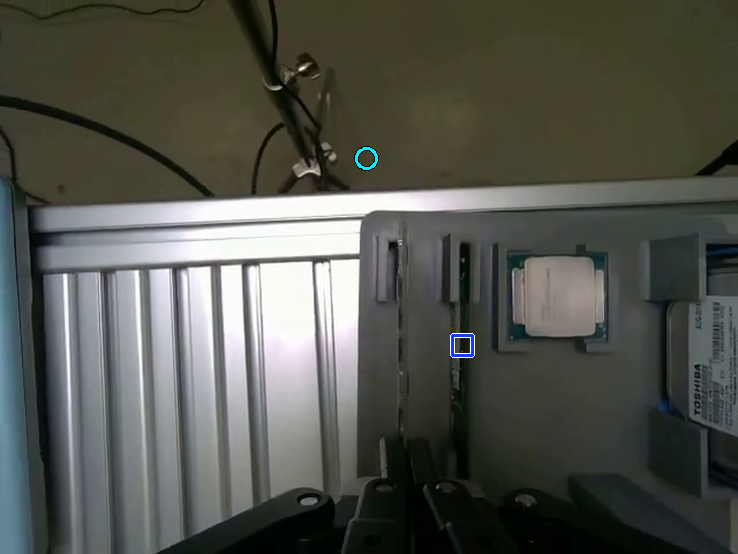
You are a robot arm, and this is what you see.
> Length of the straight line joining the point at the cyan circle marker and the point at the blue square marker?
93.5cm.
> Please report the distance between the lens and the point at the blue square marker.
23.7cm.
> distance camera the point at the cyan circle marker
110.9cm.
